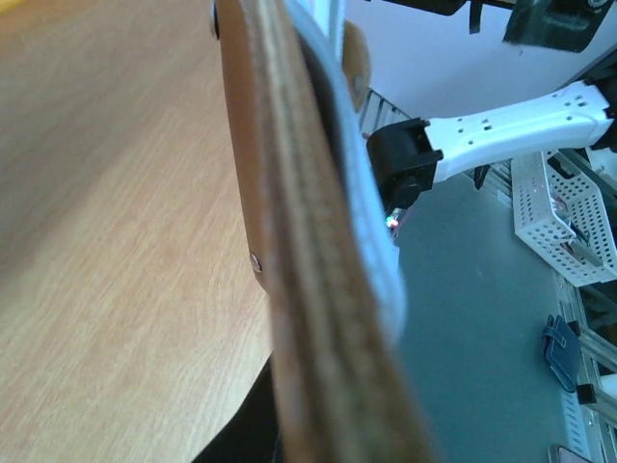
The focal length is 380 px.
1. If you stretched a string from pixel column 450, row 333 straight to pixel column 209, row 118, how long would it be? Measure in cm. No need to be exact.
About 44 centimeters, straight-line.
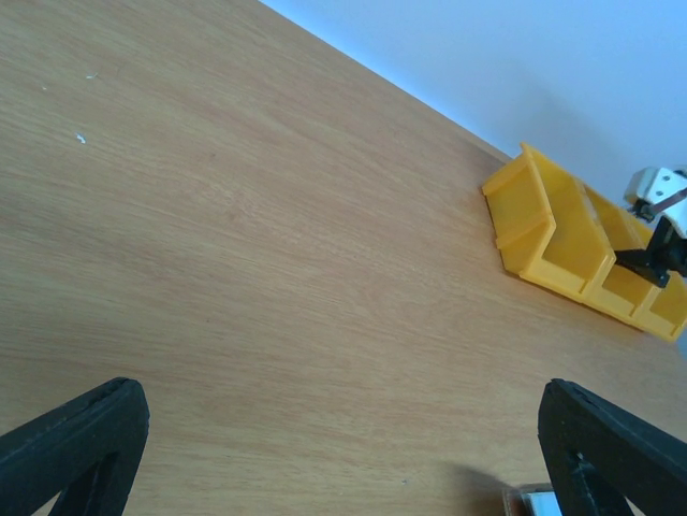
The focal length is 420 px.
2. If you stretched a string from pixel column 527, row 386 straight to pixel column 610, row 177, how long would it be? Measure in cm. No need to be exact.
About 58 centimeters, straight-line.
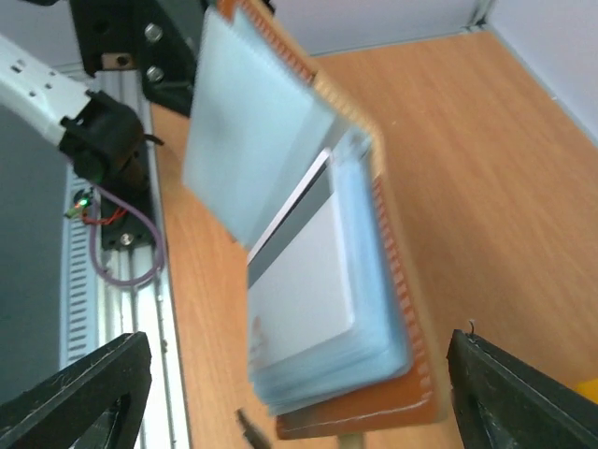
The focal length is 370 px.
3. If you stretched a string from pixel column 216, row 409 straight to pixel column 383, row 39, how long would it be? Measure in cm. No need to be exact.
About 78 centimeters, straight-line.
